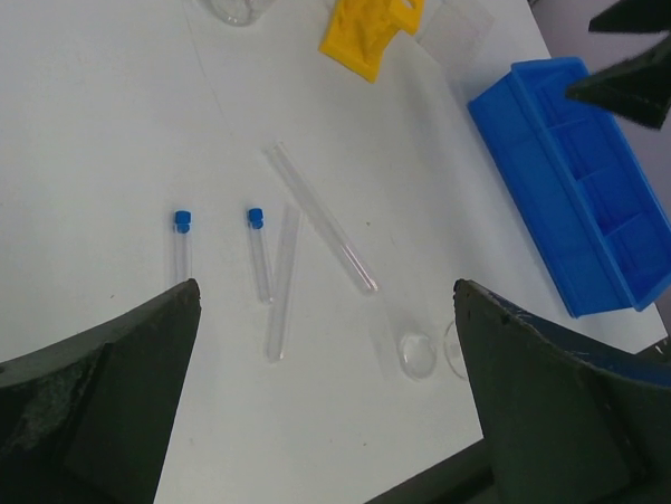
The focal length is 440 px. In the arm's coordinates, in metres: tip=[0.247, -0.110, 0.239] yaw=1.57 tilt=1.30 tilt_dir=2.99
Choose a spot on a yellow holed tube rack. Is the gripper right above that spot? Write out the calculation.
Yellow holed tube rack: pixel (382, 0)
Where the gripper would land: (190, 359)
Error right in the picture ≈ 0.148 m
Error up in the picture ≈ 0.382 m
Picture right, in the arm's axes = (cos(yaw), sin(yaw)) = (cos(1.57), sin(1.57)) = (0.001, 1.000)
Picture up, in the arm's axes = (-sin(yaw), cos(yaw)) = (-1.000, 0.001)
Move = error right × picture right + error up × picture up = 0.148 × (0.001, 1.000) + 0.382 × (-1.000, 0.001) = (-0.382, 0.148) m
New position = tip + move = (0.247, -0.110) + (-0.382, 0.148) = (-0.135, 0.038) m
Length of the move = √((-0.382)² + 0.148²) = 0.410 m
Lined up (within 0.02 m)? 0.410 ≥ 0.02, so no
